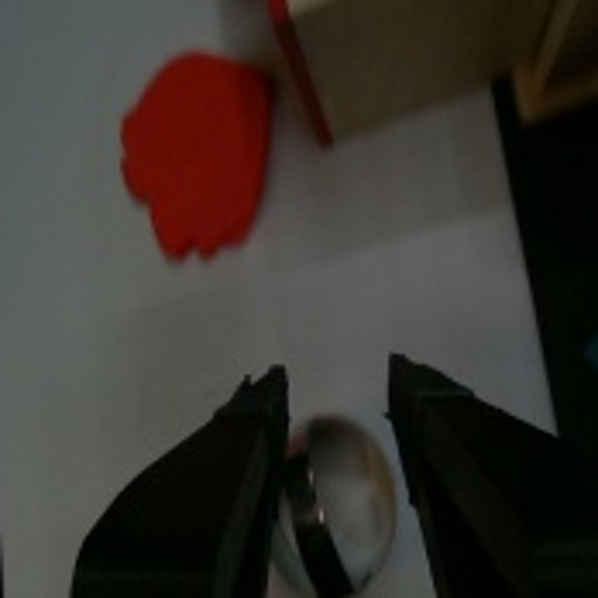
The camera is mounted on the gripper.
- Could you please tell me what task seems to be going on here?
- The gripper seems to be handling a round metal cutter for cutting red dough.
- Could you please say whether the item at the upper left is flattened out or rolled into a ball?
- Flattened out
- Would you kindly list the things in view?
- Red dough, round metal cutter, wooden box-like object, white surface, black gripper fingers
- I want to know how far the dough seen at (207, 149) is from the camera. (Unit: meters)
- Approximately 0.265 m.
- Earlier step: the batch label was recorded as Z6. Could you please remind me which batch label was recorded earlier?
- The batch label recorded earlier was Z6.
